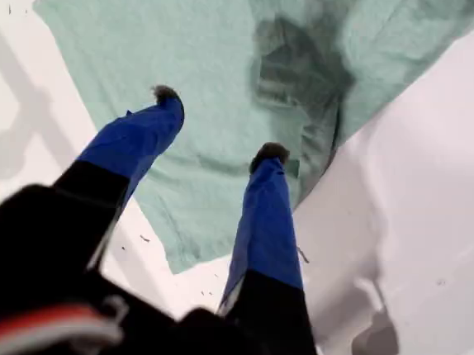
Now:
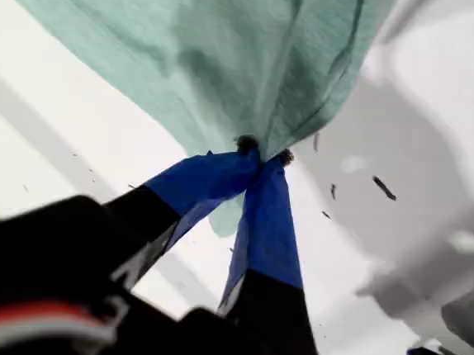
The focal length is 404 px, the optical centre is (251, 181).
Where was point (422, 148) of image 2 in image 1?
[342, 224]
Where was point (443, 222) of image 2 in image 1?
[352, 274]
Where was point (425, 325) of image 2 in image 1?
out of view
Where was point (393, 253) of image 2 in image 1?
[322, 294]
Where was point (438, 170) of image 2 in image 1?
[350, 239]
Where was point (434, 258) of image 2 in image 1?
[347, 300]
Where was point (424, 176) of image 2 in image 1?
[342, 242]
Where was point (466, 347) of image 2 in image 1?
out of view
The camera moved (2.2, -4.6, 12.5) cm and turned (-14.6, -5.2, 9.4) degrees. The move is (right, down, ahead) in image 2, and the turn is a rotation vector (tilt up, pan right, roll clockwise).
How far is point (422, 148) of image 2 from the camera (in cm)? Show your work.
In image 1: (342, 224)
Lens distortion: small
With the camera's turn undone = (342, 224) rotated by (14.6, 5.2, -9.4) degrees = (380, 101)
Shift in y = 101 - 148 = -47 px
Pixels from centre = 101 - 181 = -80 px
Depth = (focal length * move down - pixels from centre * move ahead) / shift = (404 * (-4.6) - (-80) * 12.5) / (-47) = (-1858.4 - (-1000)) / (-47) = -858.4 / (-47) = 18.3 cm
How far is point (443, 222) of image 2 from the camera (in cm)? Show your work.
In image 1: (352, 274)
Lens distortion: small
With the camera's turn undone = (352, 274) rotated by (14.6, 5.2, -9.4) degrees = (395, 150)
Shift in y = 150 - 222 = -72 px
Pixels from centre = 150 - 181 = -31 px
Depth = (focal length * move down - pixels from centre * move ahead) / shift = (404 * (-4.6) - (-31) * 12.5) / (-72) = (-1858.4 - (-387.5)) / (-72) = -1470.9 / (-72) = 20.4 cm
